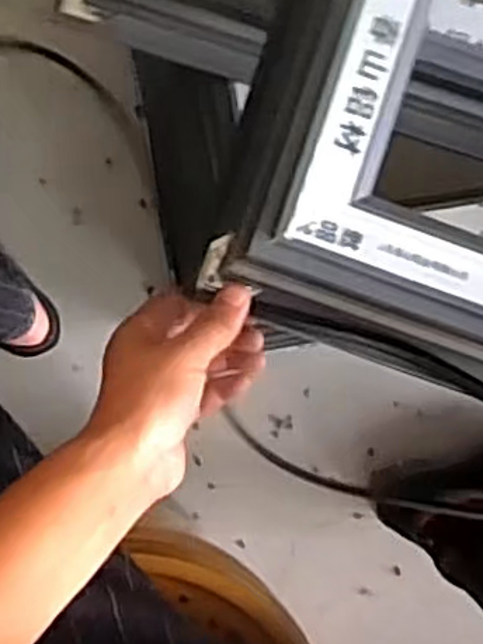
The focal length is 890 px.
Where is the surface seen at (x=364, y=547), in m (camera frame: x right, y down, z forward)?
(0.136, 0.251, 0.974)

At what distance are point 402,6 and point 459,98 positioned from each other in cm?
15.4

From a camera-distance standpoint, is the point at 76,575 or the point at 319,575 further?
the point at 319,575

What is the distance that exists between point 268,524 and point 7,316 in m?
0.382

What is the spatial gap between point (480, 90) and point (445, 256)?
0.580 feet

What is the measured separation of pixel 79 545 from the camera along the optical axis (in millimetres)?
413

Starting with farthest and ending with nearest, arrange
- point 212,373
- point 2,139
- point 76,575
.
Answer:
1. point 2,139
2. point 212,373
3. point 76,575

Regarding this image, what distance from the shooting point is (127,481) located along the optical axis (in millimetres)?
425

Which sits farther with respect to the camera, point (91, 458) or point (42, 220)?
point (42, 220)

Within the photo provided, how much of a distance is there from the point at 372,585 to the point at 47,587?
2.084 feet

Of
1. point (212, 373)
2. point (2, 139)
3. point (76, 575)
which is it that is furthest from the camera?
point (2, 139)

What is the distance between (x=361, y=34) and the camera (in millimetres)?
442

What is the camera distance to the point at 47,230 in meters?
0.955

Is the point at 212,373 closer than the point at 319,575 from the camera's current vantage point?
Yes

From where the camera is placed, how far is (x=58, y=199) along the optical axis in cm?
95.6

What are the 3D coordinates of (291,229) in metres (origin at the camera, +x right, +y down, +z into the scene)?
(0.024, -0.045, 0.432)

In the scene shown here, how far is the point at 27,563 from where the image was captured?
39.5cm

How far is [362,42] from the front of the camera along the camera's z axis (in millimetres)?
442

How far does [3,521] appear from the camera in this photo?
403mm

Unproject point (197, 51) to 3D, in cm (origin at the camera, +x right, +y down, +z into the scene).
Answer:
(-2.8, -17.2, 57.1)

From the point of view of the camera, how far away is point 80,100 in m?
0.951

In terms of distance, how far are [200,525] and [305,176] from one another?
595 millimetres

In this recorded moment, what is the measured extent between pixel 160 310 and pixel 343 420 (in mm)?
529
